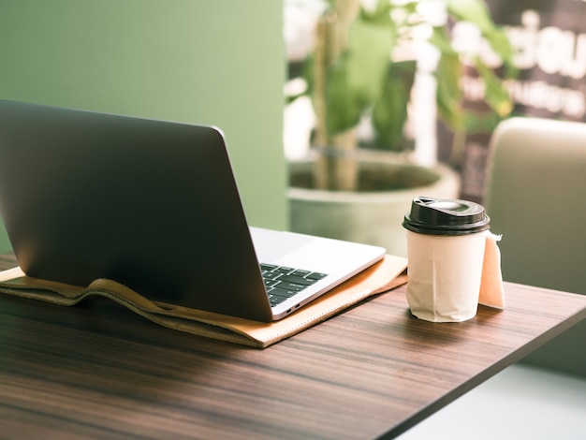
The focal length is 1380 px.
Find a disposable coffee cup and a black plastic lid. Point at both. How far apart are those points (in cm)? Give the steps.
Disposable coffee cup: pixel (445, 257), depth ≈ 139.6 cm
Black plastic lid: pixel (446, 216), depth ≈ 139.1 cm
Offset across the image ≈ 4.2 cm
Depth offset = 139.6 - 139.1 = 0.5 cm
Distance = sqrt(offset across the image^2 + depth offset^2) = sqrt(4.2^2 + 0.5^2) = 4.2 cm
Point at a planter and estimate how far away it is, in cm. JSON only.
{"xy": [367, 202], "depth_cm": 255.1}
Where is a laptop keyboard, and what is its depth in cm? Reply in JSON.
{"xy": [286, 281], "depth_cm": 146.8}
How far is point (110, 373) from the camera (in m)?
1.300
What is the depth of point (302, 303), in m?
1.423
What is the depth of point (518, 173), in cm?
181.8
